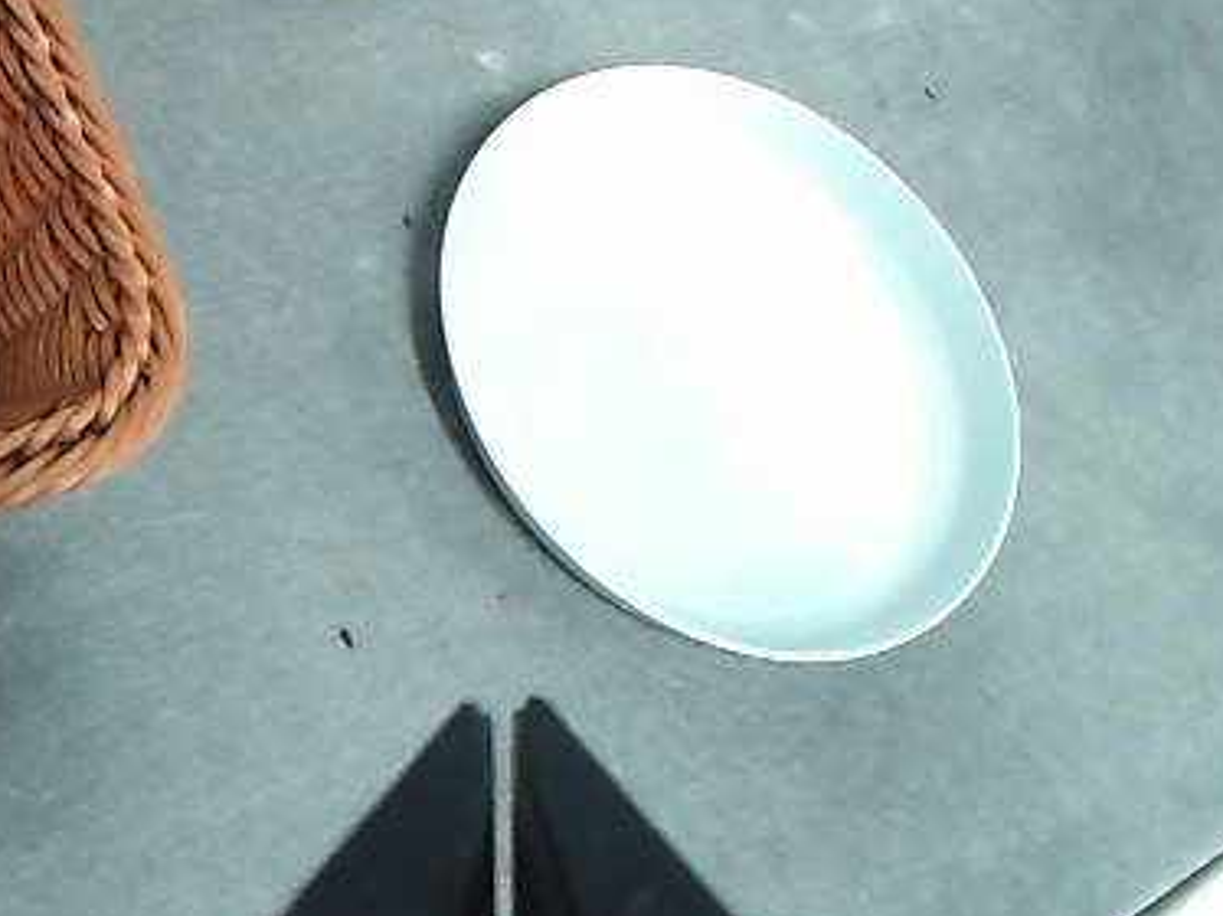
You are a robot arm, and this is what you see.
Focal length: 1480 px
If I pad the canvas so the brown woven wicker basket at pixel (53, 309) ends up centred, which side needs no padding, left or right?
Right

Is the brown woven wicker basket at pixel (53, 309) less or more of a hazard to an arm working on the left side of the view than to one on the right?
More

